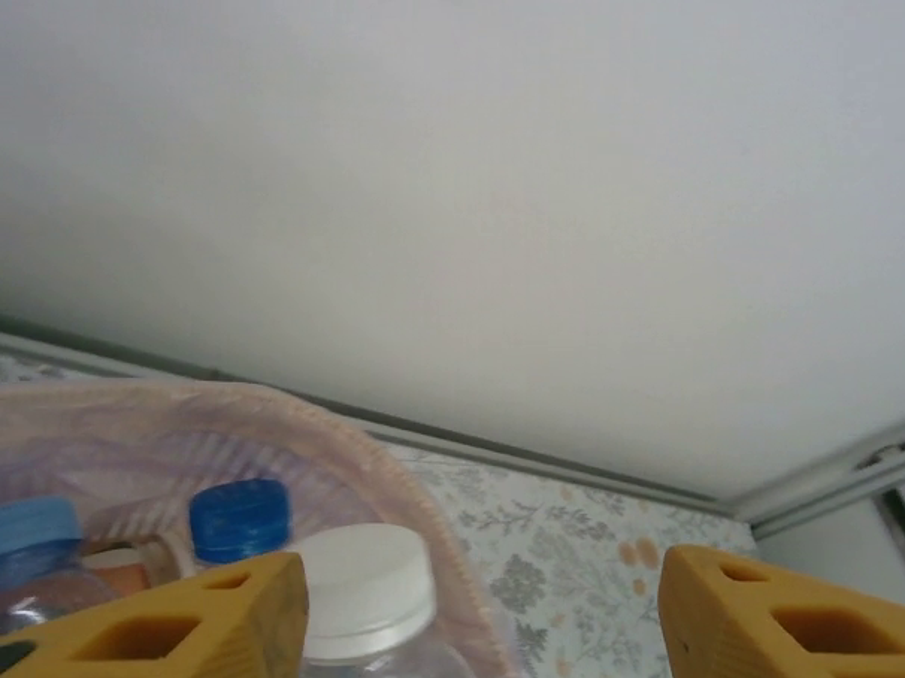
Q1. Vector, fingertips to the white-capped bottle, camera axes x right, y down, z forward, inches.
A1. (-1.1, 0.8, 1.8)

